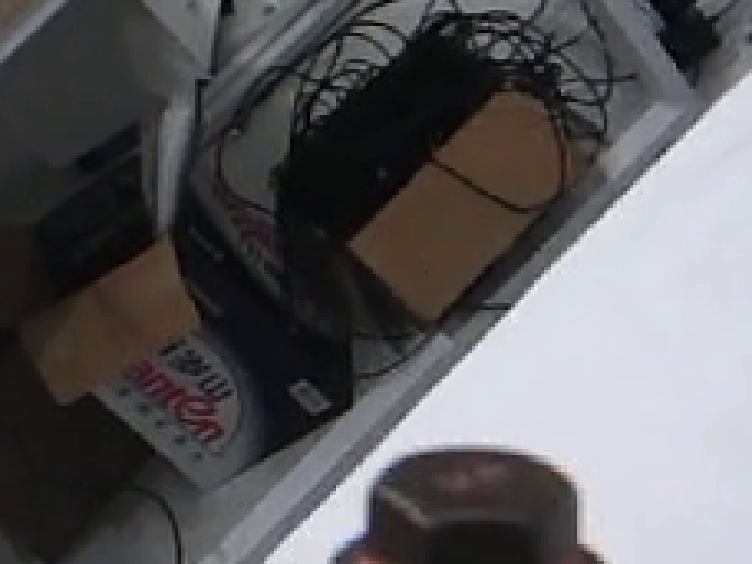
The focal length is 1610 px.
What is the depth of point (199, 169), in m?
2.201
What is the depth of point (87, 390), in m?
2.042
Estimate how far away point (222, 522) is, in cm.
211.2
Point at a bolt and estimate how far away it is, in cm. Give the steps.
Location: (466, 559)
Edges: (347, 549), (585, 549)
Size in the image = 585 - 347 = 238 px
True size ~ 1.8 cm
Distance from the camera = focal length * true size / size in the image = 1610 * 1.8 / 238 = 12.2 cm
